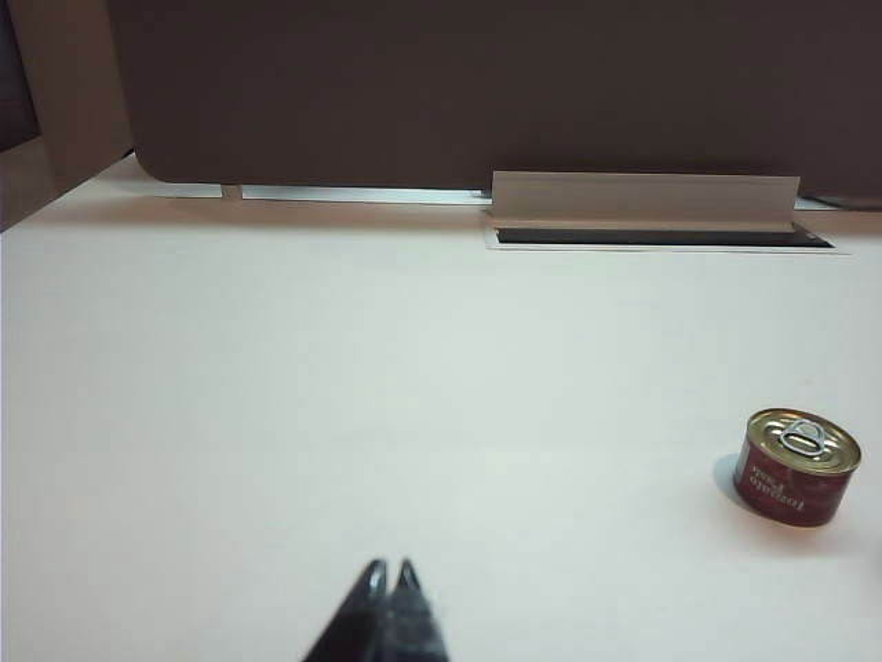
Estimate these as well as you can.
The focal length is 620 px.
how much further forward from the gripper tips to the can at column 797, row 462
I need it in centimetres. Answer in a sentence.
The forward distance from the fingertips along the tool axis to the can at column 797, row 462 is 18.4 cm.

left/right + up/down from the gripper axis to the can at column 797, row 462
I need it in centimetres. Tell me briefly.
You'd move 18.2 cm right and 13.3 cm down.

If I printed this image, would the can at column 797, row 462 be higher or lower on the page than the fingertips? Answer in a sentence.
In the image, the can at column 797, row 462 appears higher than the fingertips.

